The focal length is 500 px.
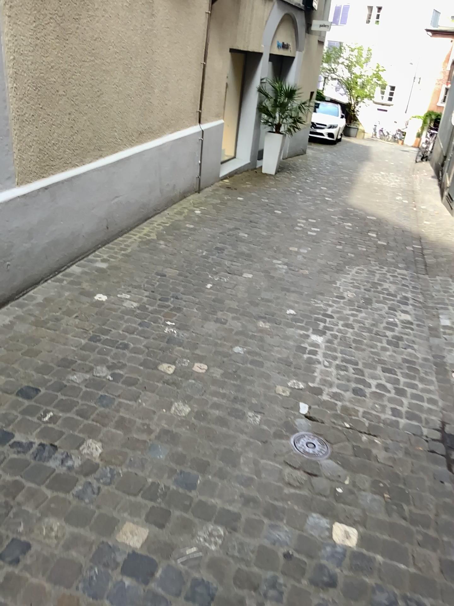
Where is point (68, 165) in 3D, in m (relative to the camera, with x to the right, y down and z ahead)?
(-1.10, -0.91, 3.49)

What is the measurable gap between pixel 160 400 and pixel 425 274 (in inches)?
129

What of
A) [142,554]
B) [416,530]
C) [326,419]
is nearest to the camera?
[142,554]

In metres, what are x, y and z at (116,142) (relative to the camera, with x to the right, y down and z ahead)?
(-0.91, -1.27, 4.14)

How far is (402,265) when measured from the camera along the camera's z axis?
4.95m

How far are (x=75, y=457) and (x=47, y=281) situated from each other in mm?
1754

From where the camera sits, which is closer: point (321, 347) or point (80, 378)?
point (80, 378)

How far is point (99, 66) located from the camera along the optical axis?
3674 mm

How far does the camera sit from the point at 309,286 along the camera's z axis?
4109 mm

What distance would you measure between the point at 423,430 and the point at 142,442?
140 centimetres

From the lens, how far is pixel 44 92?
3.08 m

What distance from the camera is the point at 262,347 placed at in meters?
3.10

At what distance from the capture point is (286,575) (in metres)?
1.68

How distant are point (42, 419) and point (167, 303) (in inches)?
55.8

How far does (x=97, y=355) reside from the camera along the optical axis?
2758 mm

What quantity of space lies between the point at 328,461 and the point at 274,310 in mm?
1519

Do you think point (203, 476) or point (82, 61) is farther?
point (82, 61)

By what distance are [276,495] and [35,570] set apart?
3.00 ft

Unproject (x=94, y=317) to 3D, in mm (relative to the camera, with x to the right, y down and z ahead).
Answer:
(-824, 130, 3146)

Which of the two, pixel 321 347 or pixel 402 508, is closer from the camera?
pixel 402 508

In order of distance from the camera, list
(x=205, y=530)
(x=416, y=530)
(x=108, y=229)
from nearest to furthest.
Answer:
(x=205, y=530) < (x=416, y=530) < (x=108, y=229)

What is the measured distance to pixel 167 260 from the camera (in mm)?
4227

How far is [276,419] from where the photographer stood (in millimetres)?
2469
